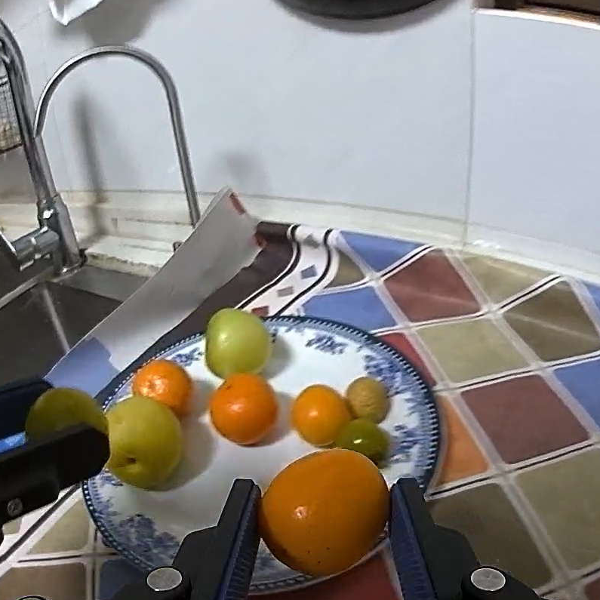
**Question:** teleop here, will the small orange fruit @ (x=324, y=512) fit between the pads at 80 mm open?
[A] No [B] Yes
**Answer:** B

**Question:** Estimate the distance between the camera and the green apple @ (x=143, y=431).
[A] 232 mm [B] 405 mm
**Answer:** A

**Question:** Depth estimate for the tap @ (x=47, y=240), please.
[A] 509 mm [B] 263 mm
**Answer:** A

**Question:** What's the camera depth reading for the green fruit @ (x=235, y=335)?
[A] 502 mm [B] 297 mm
**Answer:** B

